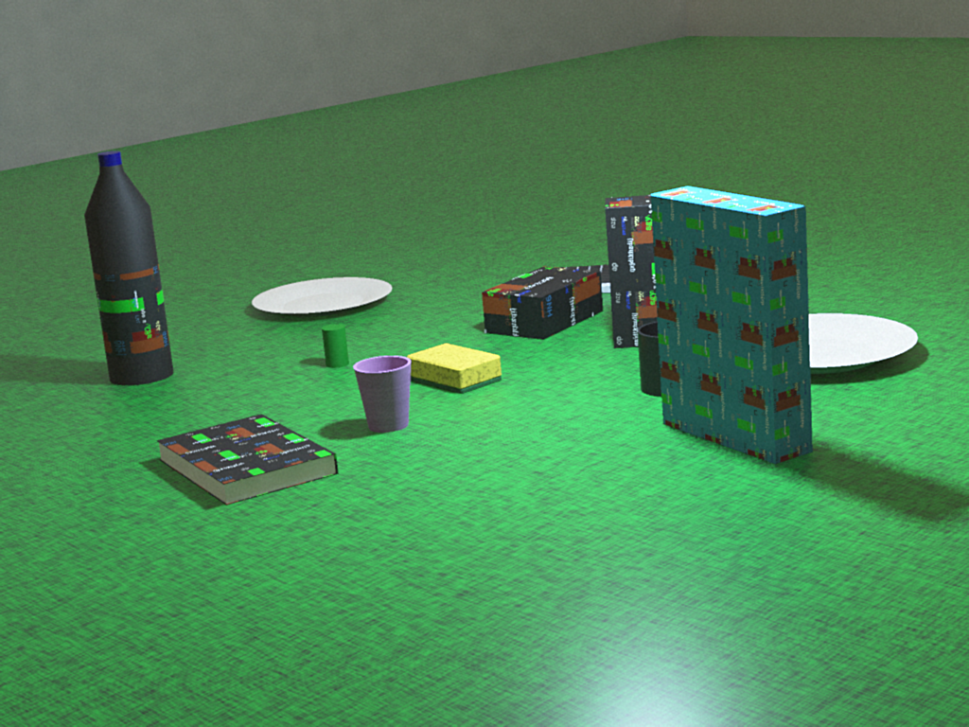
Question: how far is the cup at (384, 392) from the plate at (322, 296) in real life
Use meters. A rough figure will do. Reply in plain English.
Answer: Straight-line distance, the plate at (322, 296) to the cup at (384, 392): 0.7 m.

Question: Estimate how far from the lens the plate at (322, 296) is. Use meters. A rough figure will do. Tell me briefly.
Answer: The depth of the plate at (322, 296) is 2.6 m.

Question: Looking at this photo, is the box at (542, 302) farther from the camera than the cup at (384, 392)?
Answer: Yes.

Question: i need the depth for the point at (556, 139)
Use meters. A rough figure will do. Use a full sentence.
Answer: Relative to the camera, the point at (556, 139) sits at a depth of 4.0 m.

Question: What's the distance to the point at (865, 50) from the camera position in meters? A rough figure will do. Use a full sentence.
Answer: The distance from the camera to the point at (865, 50) comes out to 5.2 m.

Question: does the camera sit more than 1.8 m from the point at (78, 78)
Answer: Yes.

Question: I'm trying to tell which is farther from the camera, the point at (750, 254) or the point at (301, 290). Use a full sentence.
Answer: Between the point at (750, 254) and the point at (301, 290), the more distant from the lens is the point at (301, 290).

